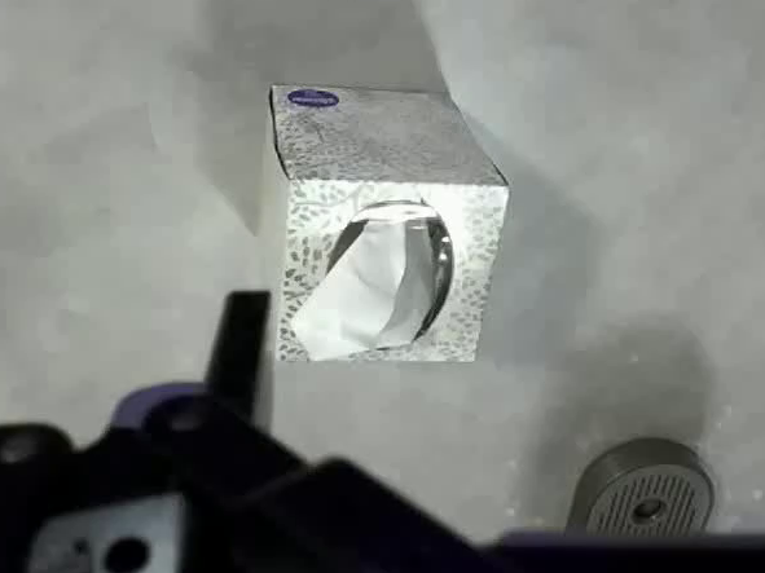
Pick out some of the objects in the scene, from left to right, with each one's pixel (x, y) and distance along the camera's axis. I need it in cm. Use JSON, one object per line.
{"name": "white tissue box", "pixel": [382, 220], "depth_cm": 47.6}
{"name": "gray round speaker", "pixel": [645, 488], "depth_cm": 74.9}

